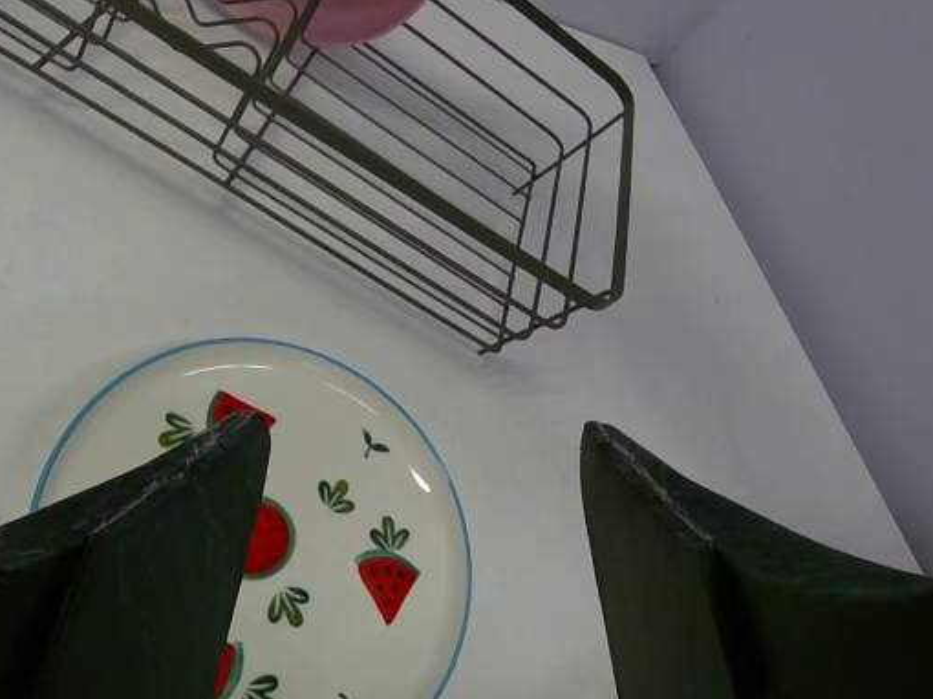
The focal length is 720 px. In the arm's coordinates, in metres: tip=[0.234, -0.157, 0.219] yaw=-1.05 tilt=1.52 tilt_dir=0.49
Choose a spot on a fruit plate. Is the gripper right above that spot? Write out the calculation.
Fruit plate: at (352, 602)
Going straight down, the gripper lands at: (151, 641)
Error right in the image ≈ 0.086 m
Error up in the image ≈ 0.030 m
Image right, in the arm's axes = (cos(yaw), sin(yaw)) = (cos(-1.05), sin(-1.05)) = (0.498, -0.867)
Image up, in the arm's axes = (-sin(yaw), cos(yaw)) = (0.867, 0.498)
Move = error right × image right + error up × image up = 0.086 × (0.498, -0.867) + 0.030 × (0.867, 0.498) = (0.069, -0.060) m
Target = tip + move = (0.234, -0.157) + (0.069, -0.060) = (0.303, -0.217) m
Distance to move = √(0.069² + (-0.060)²) = 0.091 m
Lined up (within 0.02 m)? 0.091 ≥ 0.02, so no
